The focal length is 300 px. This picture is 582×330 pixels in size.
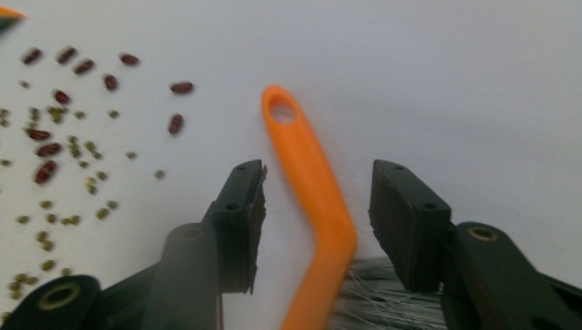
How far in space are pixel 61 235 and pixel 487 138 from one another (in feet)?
0.808

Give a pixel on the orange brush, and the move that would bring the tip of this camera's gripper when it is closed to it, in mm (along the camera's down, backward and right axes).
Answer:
(308, 178), offset (1, -45, 0)

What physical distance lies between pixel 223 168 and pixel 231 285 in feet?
0.346

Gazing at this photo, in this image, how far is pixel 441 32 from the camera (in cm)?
22.0

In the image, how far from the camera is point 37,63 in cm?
24.5

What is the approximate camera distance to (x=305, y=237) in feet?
0.495

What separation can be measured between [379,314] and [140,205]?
13.6 cm

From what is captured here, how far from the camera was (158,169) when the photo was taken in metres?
0.180

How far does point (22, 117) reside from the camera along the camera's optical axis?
0.214 meters

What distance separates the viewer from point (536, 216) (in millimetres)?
146

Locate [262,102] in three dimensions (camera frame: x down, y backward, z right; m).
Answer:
(-0.039, -0.188, -0.017)

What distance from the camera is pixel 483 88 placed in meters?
0.189

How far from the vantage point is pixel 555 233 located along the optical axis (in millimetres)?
141

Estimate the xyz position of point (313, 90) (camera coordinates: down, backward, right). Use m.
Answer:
(-0.050, -0.202, 0.016)

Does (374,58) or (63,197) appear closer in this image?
(63,197)

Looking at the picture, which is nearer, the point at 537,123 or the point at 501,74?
the point at 537,123

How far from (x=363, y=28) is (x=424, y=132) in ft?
0.344
